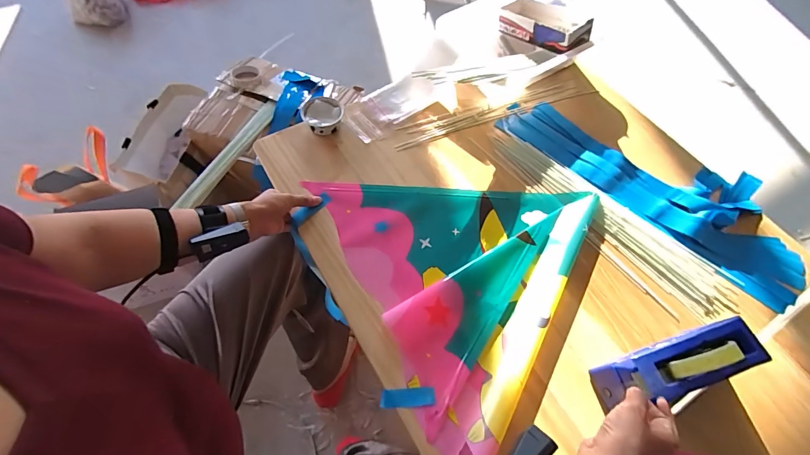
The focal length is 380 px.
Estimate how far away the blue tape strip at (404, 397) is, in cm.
55.3
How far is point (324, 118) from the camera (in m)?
0.761
